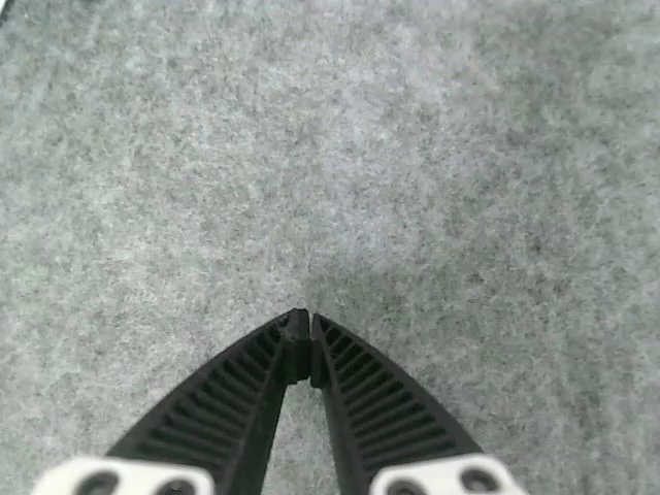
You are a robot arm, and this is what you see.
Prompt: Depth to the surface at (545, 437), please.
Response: 13.0 cm

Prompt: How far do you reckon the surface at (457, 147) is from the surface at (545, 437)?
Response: 8.6 cm

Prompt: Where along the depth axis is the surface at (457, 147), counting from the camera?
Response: 13.8 cm

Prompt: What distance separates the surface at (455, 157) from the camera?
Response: 13.8 cm

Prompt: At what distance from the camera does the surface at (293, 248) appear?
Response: 13.8 cm

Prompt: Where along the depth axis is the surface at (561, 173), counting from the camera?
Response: 13.6 cm

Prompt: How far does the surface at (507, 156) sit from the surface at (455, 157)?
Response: 1.5 cm

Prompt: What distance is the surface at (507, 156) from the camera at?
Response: 13.7 cm

